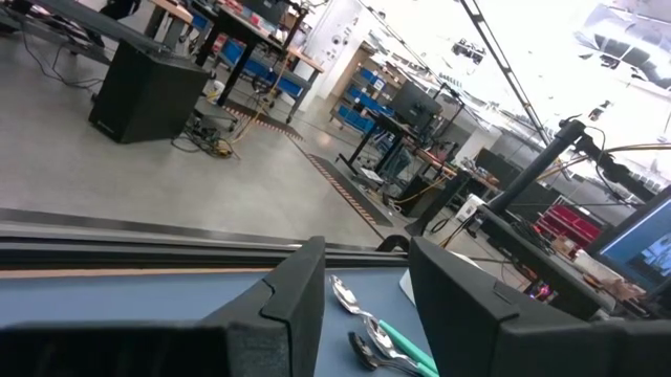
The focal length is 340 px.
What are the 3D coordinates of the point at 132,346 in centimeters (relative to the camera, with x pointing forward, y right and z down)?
(3.5, -2.2, 1.6)

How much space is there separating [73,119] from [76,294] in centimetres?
227.2

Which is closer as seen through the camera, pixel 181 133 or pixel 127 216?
pixel 127 216

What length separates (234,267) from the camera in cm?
38.0

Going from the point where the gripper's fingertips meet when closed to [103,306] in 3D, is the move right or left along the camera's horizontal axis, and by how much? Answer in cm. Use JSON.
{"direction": "left", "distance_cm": 18.4}

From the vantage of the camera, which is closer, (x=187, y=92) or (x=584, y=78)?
(x=187, y=92)

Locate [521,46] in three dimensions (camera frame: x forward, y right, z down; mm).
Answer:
(4185, 2280, -1817)

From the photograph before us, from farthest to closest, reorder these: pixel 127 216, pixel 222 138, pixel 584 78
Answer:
1. pixel 584 78
2. pixel 222 138
3. pixel 127 216

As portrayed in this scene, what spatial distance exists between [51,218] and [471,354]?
5.582 feet

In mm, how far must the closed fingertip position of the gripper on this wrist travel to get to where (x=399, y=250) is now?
633

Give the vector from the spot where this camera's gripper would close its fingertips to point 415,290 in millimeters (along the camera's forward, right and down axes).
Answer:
(-12, 12, 9)

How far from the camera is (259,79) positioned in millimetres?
3940

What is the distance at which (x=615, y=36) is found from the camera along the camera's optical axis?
10.995 ft

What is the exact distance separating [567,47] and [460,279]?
15.821 ft

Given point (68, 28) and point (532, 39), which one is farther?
point (532, 39)

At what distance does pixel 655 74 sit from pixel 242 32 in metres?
3.882

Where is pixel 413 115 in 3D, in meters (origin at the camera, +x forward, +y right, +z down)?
(4.270, 0.949, -0.967)

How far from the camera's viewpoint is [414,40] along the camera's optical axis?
16.592 feet

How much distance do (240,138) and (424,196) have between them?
234.5 centimetres

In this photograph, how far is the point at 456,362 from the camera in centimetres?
7.4

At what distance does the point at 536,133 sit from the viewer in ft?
15.114

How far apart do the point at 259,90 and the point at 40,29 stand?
200.0 cm

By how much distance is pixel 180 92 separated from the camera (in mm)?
2213

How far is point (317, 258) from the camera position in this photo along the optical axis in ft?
0.287

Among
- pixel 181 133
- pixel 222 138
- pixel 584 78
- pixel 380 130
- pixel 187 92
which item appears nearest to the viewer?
pixel 187 92

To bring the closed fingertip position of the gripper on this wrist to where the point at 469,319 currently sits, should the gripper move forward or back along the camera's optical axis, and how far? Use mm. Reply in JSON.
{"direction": "back", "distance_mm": 42}

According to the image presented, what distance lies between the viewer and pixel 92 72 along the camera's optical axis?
266.0 cm
